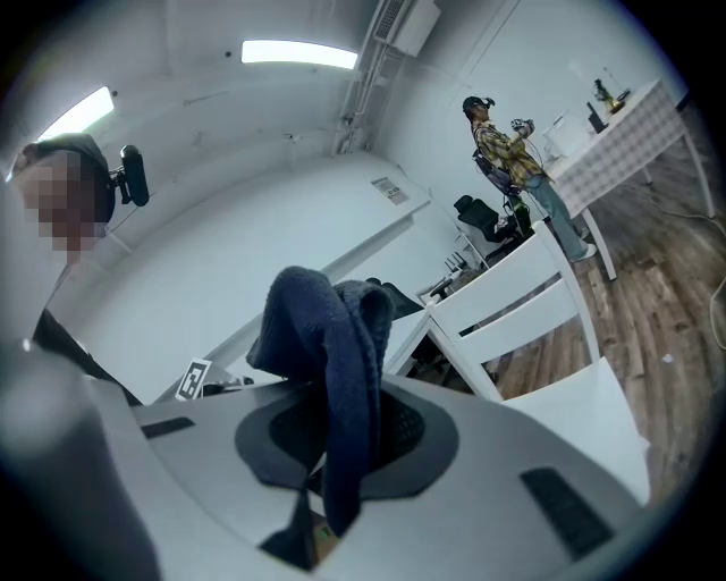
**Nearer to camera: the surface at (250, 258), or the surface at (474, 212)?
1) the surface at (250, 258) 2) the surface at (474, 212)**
1) the surface at (250, 258)

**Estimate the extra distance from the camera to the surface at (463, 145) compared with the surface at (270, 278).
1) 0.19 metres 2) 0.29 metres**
2) 0.29 metres

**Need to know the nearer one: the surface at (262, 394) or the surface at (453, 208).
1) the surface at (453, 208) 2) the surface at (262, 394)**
2) the surface at (262, 394)

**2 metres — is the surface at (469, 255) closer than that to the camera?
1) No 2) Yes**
1) No

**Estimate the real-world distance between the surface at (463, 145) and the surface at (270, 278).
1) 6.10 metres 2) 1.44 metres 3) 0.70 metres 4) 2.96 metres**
4) 2.96 metres

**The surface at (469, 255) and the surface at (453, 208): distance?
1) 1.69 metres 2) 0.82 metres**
2) 0.82 metres

